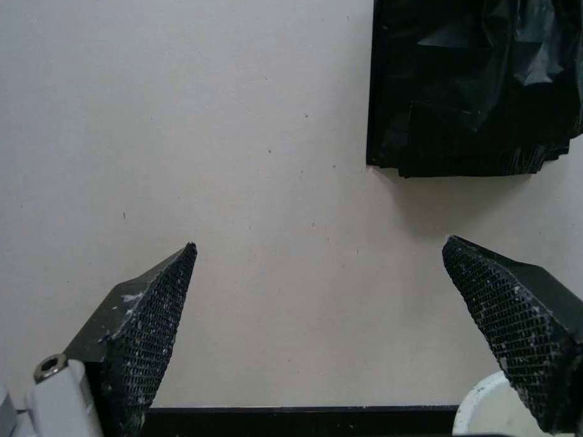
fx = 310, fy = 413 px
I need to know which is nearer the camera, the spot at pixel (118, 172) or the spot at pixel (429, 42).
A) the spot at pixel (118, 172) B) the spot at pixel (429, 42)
B) the spot at pixel (429, 42)
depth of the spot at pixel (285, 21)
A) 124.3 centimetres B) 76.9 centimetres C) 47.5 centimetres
C) 47.5 centimetres
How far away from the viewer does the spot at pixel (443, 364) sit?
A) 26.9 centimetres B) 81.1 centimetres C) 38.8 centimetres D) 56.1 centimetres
D) 56.1 centimetres
